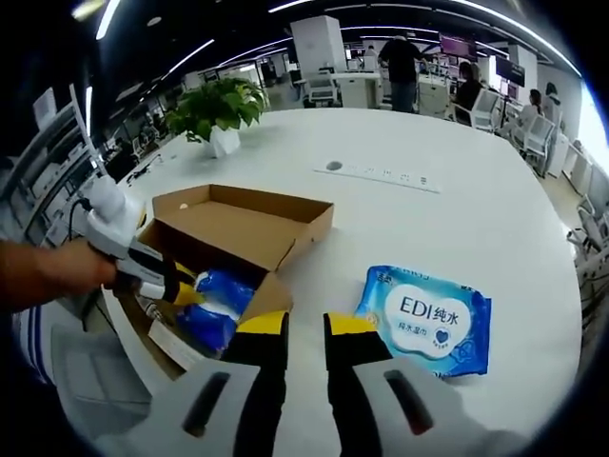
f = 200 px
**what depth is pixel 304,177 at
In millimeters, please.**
approximately 458 millimeters

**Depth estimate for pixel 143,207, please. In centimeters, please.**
approximately 17.2 centimeters

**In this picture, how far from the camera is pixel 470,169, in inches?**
approximately 14.9 inches

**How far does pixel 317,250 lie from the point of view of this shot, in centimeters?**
approximately 30.4 centimeters

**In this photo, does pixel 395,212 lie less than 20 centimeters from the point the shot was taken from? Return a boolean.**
false

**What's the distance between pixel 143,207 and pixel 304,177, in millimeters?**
approximately 351 millimeters

